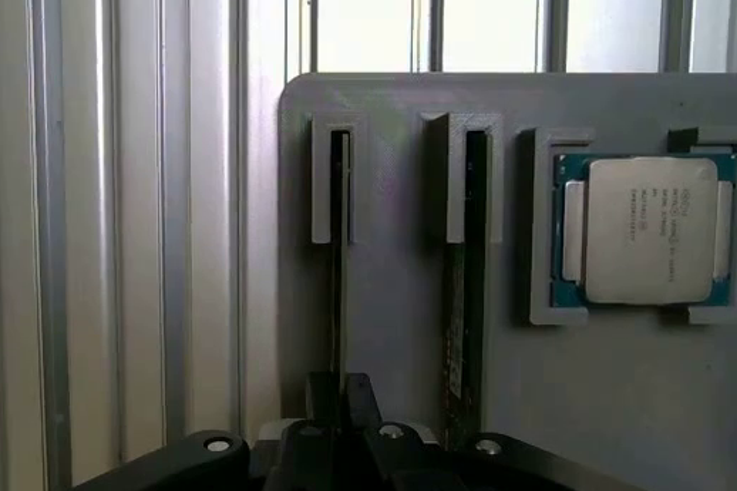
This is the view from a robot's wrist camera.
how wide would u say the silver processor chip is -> About 37 mm.
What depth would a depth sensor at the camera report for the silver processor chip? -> About 157 mm.
